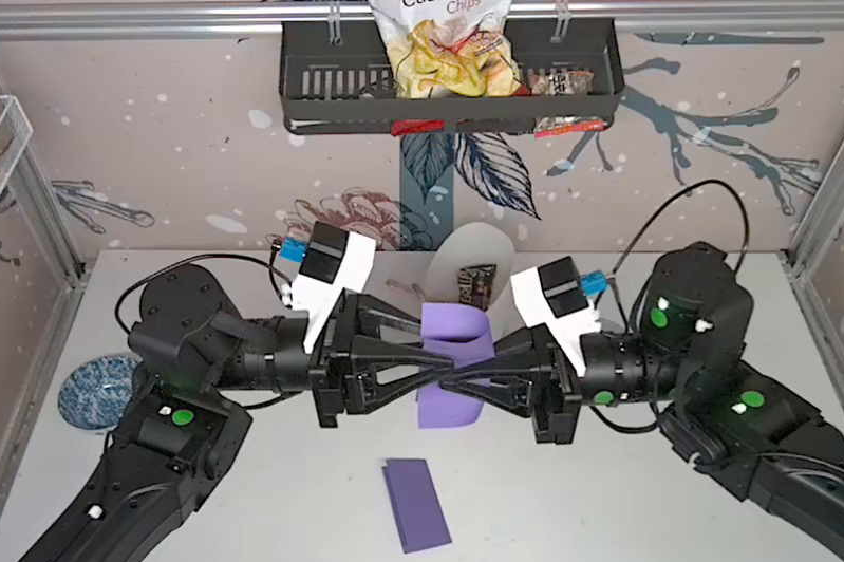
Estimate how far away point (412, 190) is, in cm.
120.7
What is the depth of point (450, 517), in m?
0.967
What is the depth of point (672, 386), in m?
0.592
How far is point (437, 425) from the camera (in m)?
0.645
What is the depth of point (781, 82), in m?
1.080
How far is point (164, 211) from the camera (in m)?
1.217
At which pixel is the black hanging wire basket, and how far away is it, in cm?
(571, 77), 92.5 cm
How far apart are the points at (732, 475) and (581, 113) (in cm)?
50.7
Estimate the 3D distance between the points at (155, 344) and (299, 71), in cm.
55.3
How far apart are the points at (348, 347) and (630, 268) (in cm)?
21.2
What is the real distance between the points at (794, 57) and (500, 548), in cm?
76.9
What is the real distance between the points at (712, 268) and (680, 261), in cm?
2.2
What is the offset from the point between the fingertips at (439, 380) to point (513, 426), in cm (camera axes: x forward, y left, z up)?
0.4, -6.0, -3.7
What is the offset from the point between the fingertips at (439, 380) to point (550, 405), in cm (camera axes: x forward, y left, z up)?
-0.8, -8.8, -1.9
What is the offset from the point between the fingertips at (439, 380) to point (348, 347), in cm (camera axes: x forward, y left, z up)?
-6.3, 7.0, 2.9
